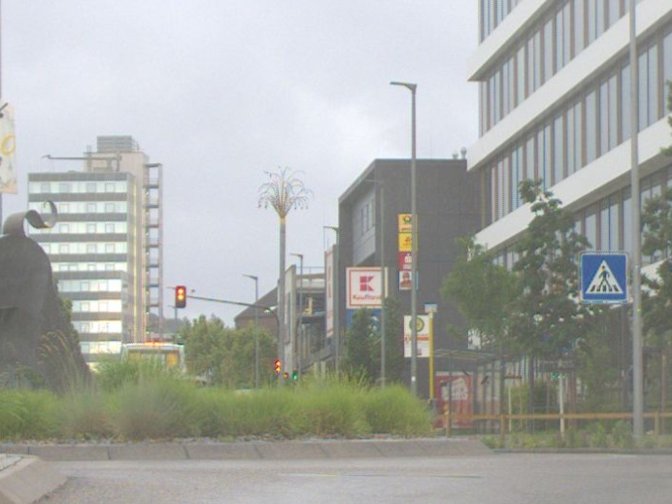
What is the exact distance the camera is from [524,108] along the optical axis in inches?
2074

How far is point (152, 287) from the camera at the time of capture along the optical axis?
32.3ft

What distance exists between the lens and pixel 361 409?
1356 inches

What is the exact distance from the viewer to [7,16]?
988 cm

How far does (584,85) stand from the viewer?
52.8 m

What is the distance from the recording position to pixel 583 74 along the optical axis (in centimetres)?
5276

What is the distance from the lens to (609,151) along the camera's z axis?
52770 mm

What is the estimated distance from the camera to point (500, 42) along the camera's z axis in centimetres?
5281

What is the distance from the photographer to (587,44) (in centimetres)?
5238
